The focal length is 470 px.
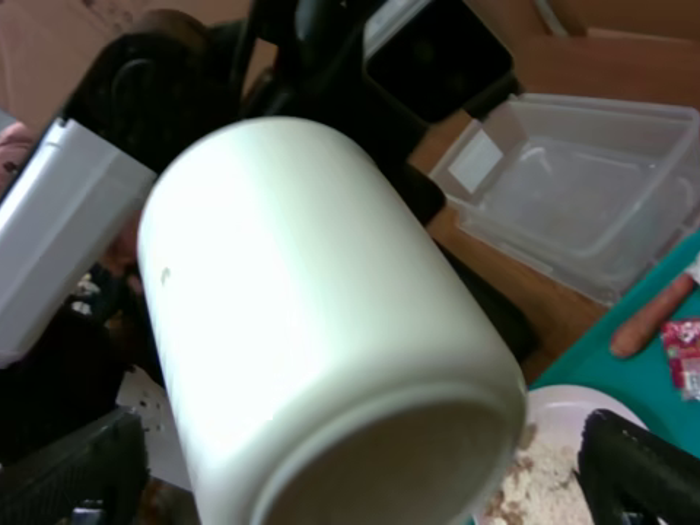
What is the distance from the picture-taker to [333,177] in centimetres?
9.3

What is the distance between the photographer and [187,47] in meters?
0.213

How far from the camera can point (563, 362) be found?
497 mm

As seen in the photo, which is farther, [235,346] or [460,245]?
[460,245]

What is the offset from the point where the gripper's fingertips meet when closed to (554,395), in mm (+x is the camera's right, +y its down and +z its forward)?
(208, 103, 384)

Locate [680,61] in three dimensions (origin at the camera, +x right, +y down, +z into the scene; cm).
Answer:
(45.6, -27.7, 63.4)

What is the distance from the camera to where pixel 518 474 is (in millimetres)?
460

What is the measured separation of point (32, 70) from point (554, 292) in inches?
30.25

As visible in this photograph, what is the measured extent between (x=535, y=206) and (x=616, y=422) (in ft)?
2.057

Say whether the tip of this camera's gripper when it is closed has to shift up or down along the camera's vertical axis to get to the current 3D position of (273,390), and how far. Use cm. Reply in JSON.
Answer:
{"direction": "up", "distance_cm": 1.7}

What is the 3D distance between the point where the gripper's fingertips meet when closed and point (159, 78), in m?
0.190

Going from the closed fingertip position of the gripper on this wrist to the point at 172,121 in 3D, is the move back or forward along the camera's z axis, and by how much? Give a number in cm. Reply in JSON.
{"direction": "forward", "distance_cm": 13.1}

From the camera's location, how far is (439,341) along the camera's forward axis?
66mm

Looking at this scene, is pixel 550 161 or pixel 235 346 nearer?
pixel 235 346

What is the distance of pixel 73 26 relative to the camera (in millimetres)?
660

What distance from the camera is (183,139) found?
0.232 m

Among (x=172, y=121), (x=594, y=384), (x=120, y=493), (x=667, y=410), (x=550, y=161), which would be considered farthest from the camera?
(x=550, y=161)

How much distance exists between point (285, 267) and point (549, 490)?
17.97 inches

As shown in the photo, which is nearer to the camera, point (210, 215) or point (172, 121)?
point (210, 215)

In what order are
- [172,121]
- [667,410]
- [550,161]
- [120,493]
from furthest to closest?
1. [550,161]
2. [667,410]
3. [172,121]
4. [120,493]

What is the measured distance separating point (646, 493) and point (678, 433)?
1.378 feet

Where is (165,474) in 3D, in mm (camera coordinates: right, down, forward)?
(-155, 179, 400)

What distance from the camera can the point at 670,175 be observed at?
1.446 feet

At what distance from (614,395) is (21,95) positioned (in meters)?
0.848

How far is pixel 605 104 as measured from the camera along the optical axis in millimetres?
537

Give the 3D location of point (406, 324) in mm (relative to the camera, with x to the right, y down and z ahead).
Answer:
(8, 9, 67)
